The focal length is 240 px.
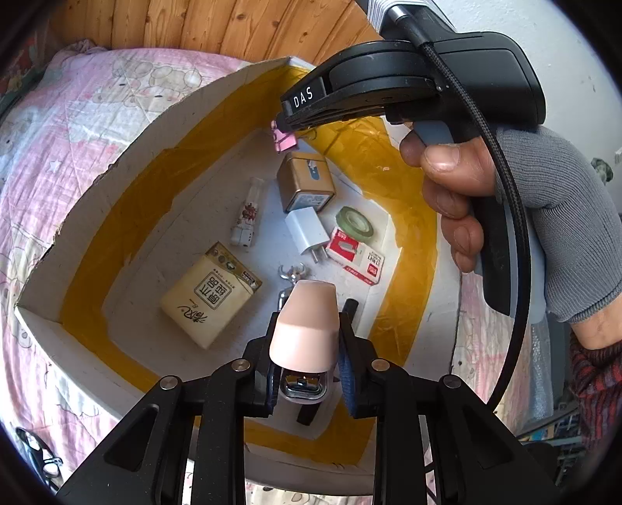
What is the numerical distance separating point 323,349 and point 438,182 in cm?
8.4

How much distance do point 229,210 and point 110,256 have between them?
0.424ft

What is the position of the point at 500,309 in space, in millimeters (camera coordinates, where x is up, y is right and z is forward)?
(-27, 102, 95)

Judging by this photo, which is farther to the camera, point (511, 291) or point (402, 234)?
point (402, 234)

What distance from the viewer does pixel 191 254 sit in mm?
198

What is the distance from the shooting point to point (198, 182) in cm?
20.8

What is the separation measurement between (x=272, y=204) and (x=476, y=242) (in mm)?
203

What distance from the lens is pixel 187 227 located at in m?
0.204

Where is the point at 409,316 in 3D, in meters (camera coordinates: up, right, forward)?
(-0.055, 0.095, 0.206)

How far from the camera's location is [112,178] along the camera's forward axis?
0.090 meters

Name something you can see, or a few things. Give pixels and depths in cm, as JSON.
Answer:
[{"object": "open cardboard box", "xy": [119, 166], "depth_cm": 9.1}, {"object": "pink stapler", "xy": [305, 330], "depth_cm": 7.6}]

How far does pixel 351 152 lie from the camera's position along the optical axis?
270 mm

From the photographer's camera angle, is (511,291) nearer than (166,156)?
Yes

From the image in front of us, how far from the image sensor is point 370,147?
255 millimetres

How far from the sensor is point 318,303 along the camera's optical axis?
0.092 m

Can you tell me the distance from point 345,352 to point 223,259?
13.3 centimetres

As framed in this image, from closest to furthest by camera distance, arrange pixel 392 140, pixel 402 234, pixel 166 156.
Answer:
pixel 166 156, pixel 392 140, pixel 402 234

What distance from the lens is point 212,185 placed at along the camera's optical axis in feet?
0.751
